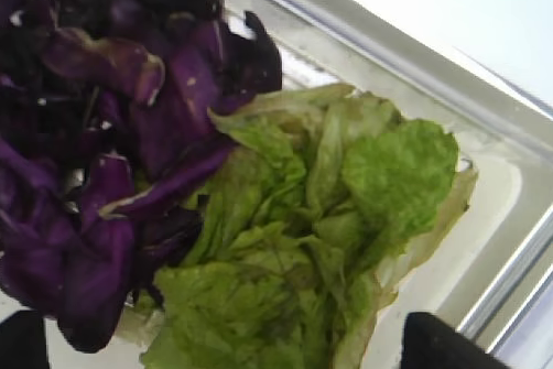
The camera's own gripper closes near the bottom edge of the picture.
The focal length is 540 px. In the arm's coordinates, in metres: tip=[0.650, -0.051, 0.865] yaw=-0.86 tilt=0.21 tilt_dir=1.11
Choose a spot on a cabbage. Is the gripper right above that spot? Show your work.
Cabbage: pixel (58, 144)
Where the gripper would land: (235, 287)
Gap right in the image ~ -0.056 m
Gap up in the image ~ 0.041 m
Image right, in the arm's axes = (cos(yaw), sin(yaw)) = (cos(-0.86), sin(-0.86)) = (0.652, -0.758)
Image up, in the arm's axes = (-sin(yaw), cos(yaw)) = (0.758, 0.652)
Move = gap right * image right + gap up * image up = -0.056 * (0.652, -0.758) + 0.041 * (0.758, 0.652) = (-0.005, 0.069) m
Target = tip + move = (0.650, -0.051) + (-0.005, 0.069) = (0.645, 0.018) m
Distance to move = sqrt((-0.005)**2 + 0.069**2) = 0.069 m
Lined up (within 0.02 m)? 0.069 >= 0.02, so no
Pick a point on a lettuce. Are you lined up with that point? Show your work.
Lettuce: pixel (300, 254)
Where the gripper would land: (235, 287)
Gap right in the image ~ 0.020 m
Gap up in the image ~ 0.009 m
Image right, in the arm's axes = (cos(yaw), sin(yaw)) = (cos(-0.86), sin(-0.86)) = (0.652, -0.758)
Image up, in the arm's axes = (-sin(yaw), cos(yaw)) = (0.758, 0.652)
Move = gap right * image right + gap up * image up = 0.020 * (0.652, -0.758) + 0.009 * (0.758, 0.652) = (0.020, -0.009) m
Target = tip + move = (0.650, -0.051) + (0.020, -0.009) = (0.670, -0.060) m
Distance to move = sqrt(0.020**2 + (-0.009)**2) = 0.022 m
Lined up (within 0.02 m)? 0.022 >= 0.02, so no
